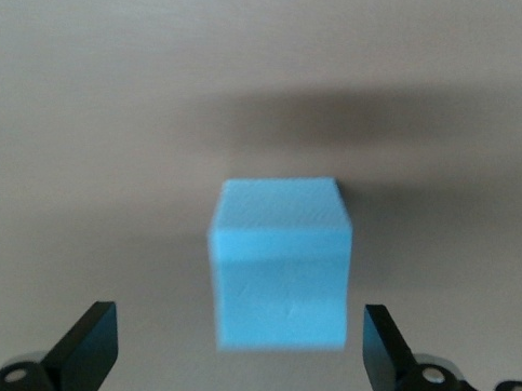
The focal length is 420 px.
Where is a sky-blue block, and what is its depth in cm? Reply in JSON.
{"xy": [280, 232], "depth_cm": 15.8}
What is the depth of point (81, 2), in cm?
19.7
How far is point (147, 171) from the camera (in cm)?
22.3
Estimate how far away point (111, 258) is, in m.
0.24
